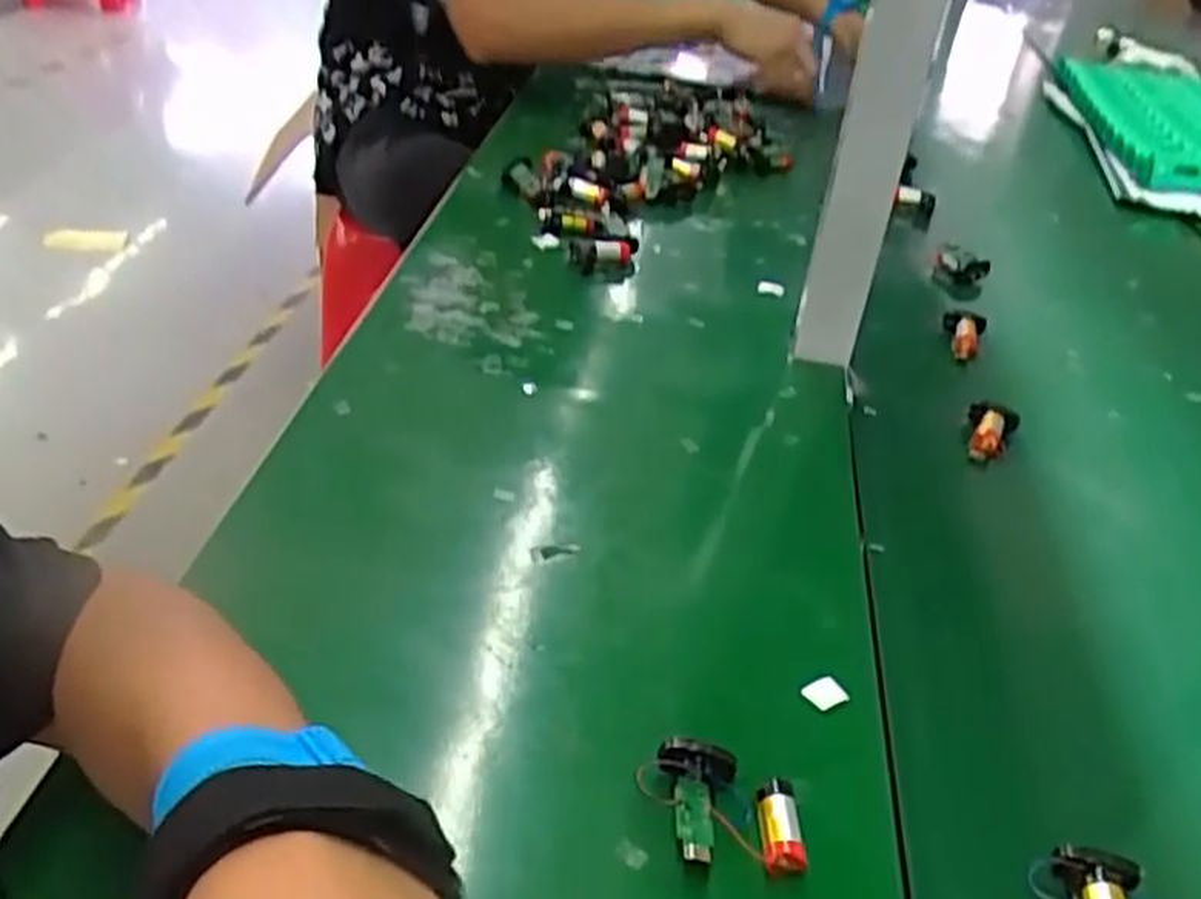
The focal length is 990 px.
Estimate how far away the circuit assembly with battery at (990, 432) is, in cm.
67.7
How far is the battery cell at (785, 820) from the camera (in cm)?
40.4
